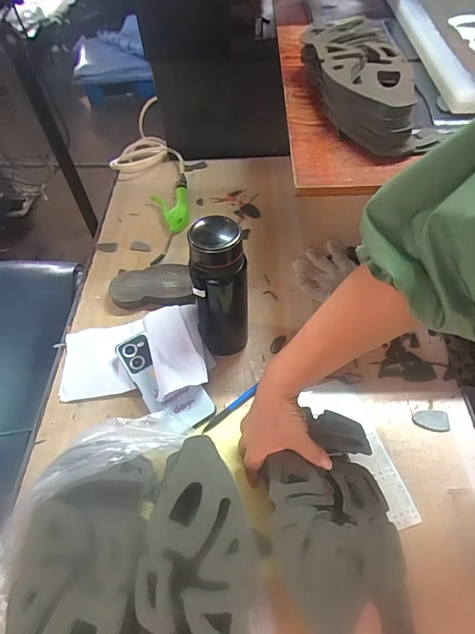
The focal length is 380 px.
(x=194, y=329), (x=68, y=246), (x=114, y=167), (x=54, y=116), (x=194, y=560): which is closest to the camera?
(x=194, y=560)

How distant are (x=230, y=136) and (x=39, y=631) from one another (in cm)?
103.8

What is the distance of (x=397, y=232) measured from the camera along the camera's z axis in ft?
1.092

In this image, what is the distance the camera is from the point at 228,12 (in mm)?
797

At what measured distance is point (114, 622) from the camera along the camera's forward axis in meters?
0.367

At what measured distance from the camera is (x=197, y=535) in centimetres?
38.9

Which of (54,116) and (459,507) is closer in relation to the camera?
(459,507)

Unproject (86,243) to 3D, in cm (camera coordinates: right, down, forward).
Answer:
(-75.7, -36.8, 192.6)

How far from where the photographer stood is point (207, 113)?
96.4 cm

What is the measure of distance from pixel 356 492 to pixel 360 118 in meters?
0.430

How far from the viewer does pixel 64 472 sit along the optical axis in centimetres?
42.4

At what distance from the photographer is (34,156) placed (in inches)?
43.90

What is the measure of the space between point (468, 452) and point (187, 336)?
40.2 centimetres

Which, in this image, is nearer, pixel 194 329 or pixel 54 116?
pixel 194 329

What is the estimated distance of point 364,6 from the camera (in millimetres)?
804

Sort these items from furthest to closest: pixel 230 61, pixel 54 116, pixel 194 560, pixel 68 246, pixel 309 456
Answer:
pixel 68 246 > pixel 54 116 > pixel 230 61 > pixel 309 456 > pixel 194 560

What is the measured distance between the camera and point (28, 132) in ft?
3.438

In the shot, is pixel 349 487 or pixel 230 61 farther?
pixel 230 61

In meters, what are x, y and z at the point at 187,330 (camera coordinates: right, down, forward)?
(-0.070, 0.018, 0.537)

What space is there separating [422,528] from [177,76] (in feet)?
3.189

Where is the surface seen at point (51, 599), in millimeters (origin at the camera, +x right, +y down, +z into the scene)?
(-184, 278, 378)

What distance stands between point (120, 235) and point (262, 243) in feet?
0.953

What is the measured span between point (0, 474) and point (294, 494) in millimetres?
606
